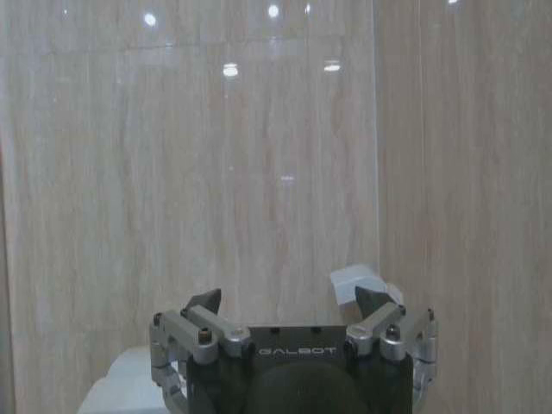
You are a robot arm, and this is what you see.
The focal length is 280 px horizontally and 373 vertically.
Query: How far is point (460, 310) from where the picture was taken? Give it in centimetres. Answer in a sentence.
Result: From where the picture was taken, point (460, 310) is about 43.5 cm away.
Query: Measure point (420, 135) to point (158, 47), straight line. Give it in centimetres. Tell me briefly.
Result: The Euclidean distance from point (420, 135) to point (158, 47) measures 69.9 cm.
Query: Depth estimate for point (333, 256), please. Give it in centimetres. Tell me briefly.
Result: In camera coordinates, point (333, 256) has a depth of 77.8 cm.
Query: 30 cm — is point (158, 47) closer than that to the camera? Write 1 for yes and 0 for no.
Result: 0
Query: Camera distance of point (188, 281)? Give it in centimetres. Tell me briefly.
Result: Point (188, 281) has a depth from the camera of 77.8 cm.
